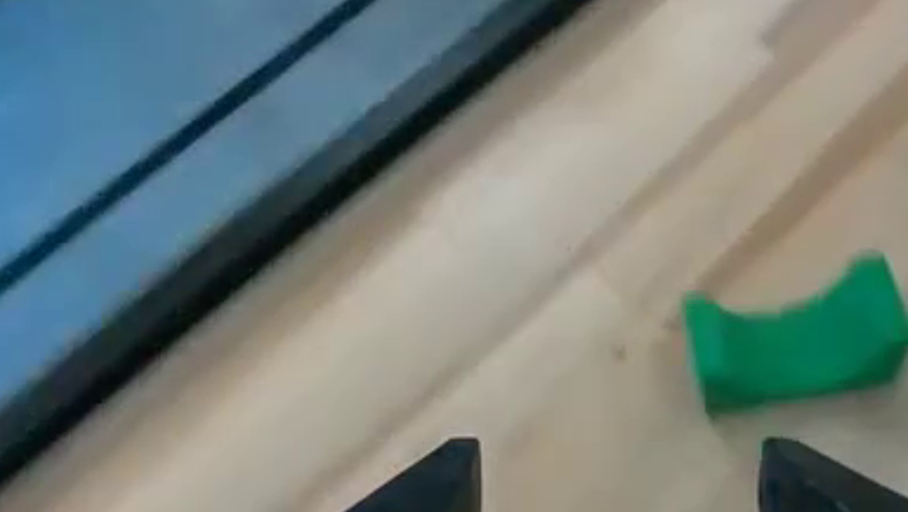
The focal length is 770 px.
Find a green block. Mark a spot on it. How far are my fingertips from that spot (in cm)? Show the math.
Where the fingertips would meet: at (630, 478), depth ≈ 11.0 cm
Green block: at (824, 348), depth ≈ 23.0 cm
Forward = object depth − fingertip depth = 23.0 − 11.0 = 12.0 cm
Right of the fingertips ≈ 7.0 cm
Down from the fingertips ≈ -1.8 cm
Total distance = √(forward² + right² + down²) = √(12.0² + 7.0² + (-1.8)²) = 14.0 cm
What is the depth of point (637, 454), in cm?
24.1
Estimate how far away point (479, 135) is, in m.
0.315
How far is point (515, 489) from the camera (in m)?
0.244
